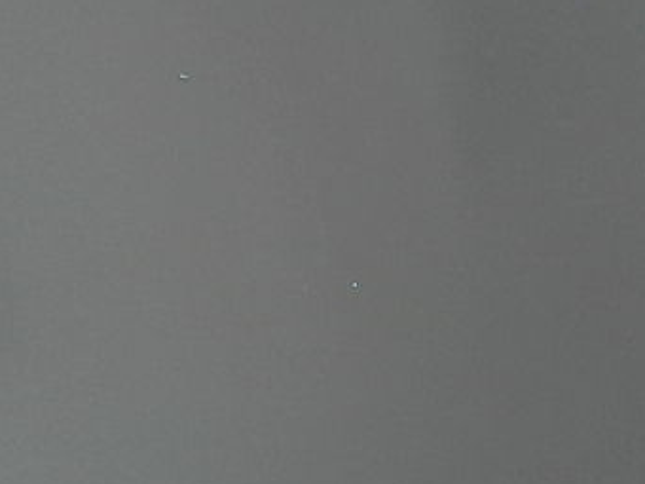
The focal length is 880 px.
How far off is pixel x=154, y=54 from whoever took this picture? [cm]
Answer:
That's 31.0 centimetres.
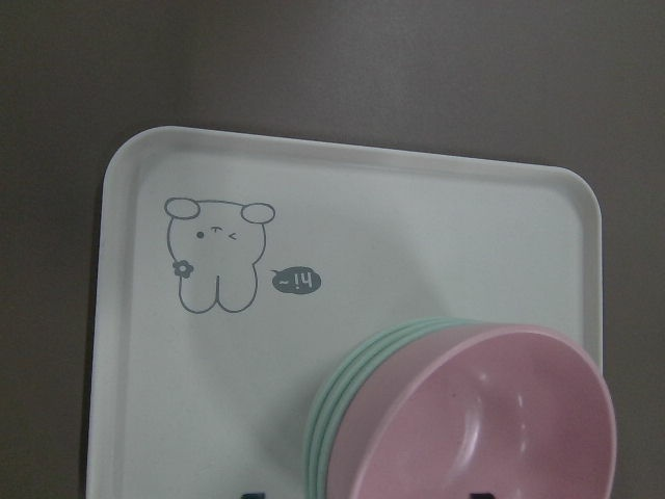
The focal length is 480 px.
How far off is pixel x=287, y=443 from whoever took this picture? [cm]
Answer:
That's 27.6 centimetres.
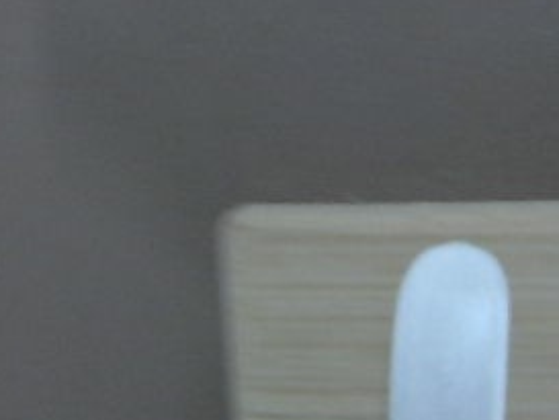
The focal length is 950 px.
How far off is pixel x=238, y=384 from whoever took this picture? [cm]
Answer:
That's 20.2 centimetres.
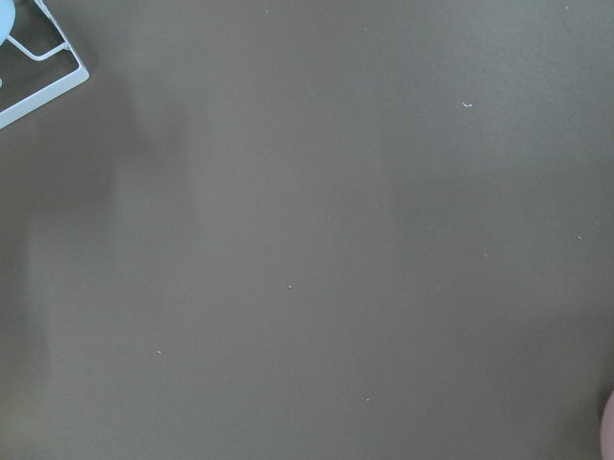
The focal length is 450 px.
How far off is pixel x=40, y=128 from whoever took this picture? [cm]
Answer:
That's 34.5 centimetres.
